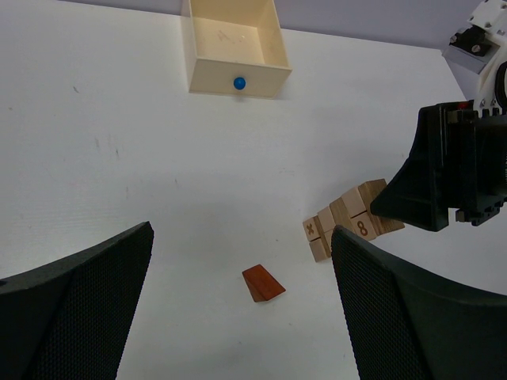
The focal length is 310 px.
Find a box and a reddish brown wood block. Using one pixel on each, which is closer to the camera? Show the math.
Box: pixel (233, 41), depth ~ 55.2 cm
Reddish brown wood block: pixel (264, 288), depth ~ 38.3 cm
Compare the depths: 38.3 < 55.2
Closer: reddish brown wood block
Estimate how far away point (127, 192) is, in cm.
40.0
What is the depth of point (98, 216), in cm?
37.7
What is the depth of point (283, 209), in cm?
46.8
